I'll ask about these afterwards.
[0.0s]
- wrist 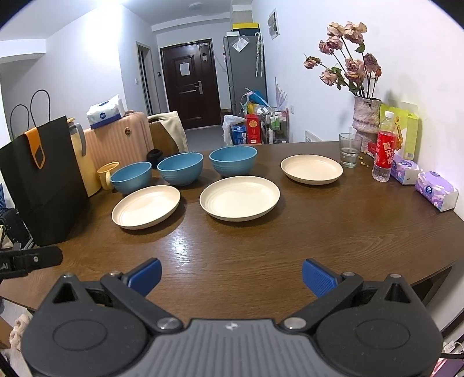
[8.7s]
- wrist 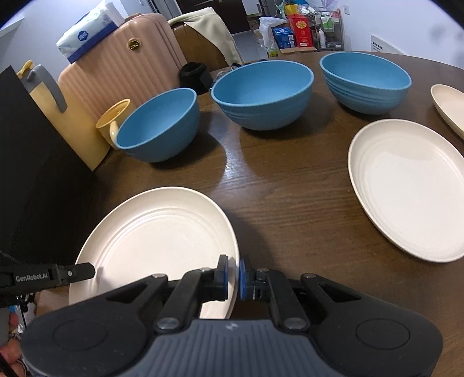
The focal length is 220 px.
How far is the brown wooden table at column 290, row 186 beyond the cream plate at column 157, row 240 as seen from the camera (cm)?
5.5 cm
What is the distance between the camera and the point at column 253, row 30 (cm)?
315.8 cm
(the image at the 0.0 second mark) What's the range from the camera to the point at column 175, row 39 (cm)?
366.1 cm
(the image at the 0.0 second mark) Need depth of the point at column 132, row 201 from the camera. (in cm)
60.0 cm
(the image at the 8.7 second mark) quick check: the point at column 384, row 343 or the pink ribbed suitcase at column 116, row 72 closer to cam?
the point at column 384, row 343
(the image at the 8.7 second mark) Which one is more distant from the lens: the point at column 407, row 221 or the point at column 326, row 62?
the point at column 326, row 62
